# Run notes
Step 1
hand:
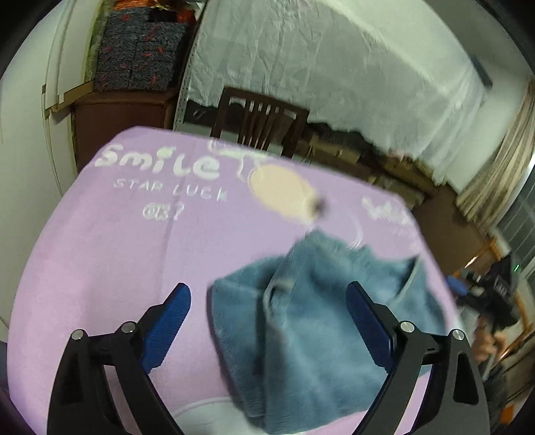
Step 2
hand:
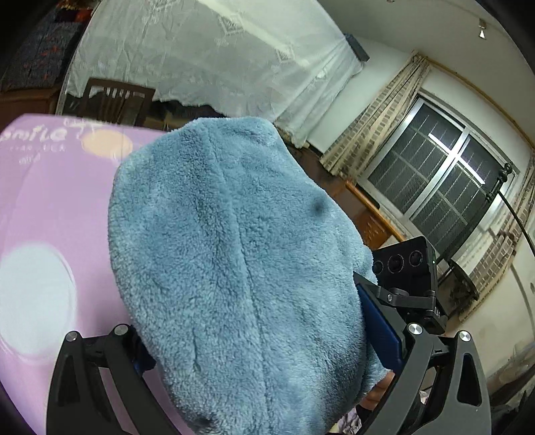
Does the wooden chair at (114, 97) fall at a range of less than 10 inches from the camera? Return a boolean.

False

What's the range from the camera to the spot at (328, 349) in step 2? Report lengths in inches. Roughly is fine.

3 inches

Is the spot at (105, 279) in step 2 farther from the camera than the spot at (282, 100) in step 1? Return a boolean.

False

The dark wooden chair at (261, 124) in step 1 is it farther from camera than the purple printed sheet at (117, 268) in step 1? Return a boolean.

True

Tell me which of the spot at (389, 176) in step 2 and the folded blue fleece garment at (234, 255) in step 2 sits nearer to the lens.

The folded blue fleece garment at (234, 255) in step 2

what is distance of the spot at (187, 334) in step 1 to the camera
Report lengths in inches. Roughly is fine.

7 inches

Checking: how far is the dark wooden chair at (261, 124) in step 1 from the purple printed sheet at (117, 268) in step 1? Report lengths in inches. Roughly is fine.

30 inches

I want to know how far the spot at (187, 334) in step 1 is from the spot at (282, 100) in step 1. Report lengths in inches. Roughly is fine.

31 inches

